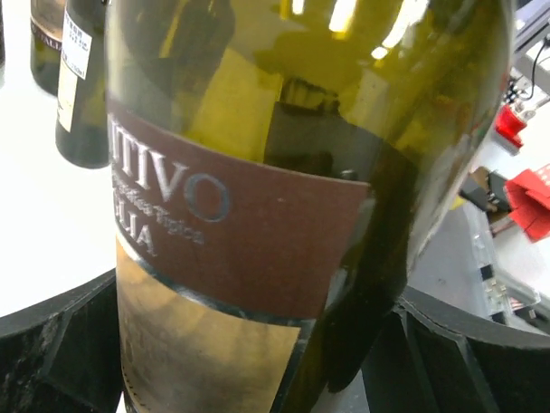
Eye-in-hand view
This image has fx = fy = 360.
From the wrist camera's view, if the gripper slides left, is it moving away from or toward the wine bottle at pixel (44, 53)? toward
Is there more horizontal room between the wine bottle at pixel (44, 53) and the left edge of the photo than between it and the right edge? no
